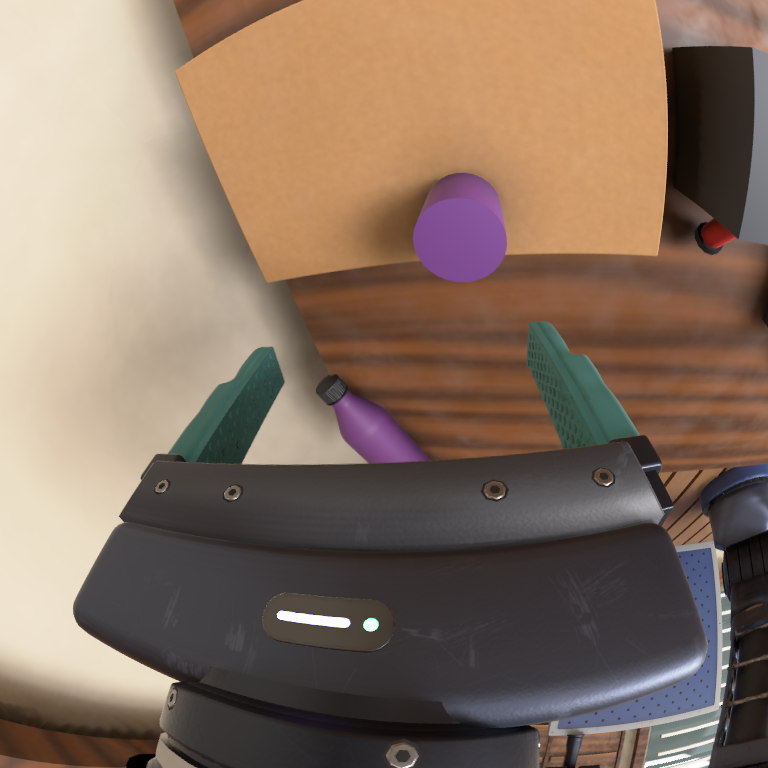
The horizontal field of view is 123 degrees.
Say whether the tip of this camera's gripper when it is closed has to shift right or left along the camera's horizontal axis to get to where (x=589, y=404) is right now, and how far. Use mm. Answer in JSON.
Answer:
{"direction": "right", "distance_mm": 51}

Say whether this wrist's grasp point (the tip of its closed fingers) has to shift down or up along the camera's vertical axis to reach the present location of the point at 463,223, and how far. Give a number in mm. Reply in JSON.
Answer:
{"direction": "up", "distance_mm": 58}

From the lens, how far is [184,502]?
64mm

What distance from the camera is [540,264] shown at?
0.26m

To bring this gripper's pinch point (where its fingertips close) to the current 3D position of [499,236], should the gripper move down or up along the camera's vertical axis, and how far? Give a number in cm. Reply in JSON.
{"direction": "up", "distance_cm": 5.3}

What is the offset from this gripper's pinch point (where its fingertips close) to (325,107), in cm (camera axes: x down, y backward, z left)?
(-14.0, -0.3, 3.9)

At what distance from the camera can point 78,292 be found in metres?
0.23

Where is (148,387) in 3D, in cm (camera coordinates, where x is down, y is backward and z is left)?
(0.4, -31.7, 24.6)

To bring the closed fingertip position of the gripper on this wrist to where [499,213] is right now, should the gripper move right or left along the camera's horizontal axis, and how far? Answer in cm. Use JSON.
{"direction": "right", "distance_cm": 4.8}

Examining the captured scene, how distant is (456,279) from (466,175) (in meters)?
0.06

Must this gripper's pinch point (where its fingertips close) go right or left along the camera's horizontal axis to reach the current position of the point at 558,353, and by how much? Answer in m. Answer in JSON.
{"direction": "right", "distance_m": 0.054}

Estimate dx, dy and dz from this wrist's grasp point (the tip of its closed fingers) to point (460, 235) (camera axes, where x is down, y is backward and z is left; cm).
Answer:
(-5.4, 0.3, -2.8)

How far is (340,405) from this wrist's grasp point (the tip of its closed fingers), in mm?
280

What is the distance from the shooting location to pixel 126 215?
26.9cm

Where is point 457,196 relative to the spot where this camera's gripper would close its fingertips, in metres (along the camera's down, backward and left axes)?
(-0.069, 0.012, -0.026)

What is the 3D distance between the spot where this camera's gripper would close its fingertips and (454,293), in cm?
17.6

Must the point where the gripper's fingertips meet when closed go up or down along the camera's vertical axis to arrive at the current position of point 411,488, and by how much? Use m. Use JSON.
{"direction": "down", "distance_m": 0.032}

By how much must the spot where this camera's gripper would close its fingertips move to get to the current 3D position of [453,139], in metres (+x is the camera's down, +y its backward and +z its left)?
(-0.117, -0.005, -0.031)

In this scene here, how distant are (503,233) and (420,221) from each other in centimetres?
3.8

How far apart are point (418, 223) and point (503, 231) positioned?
39 millimetres
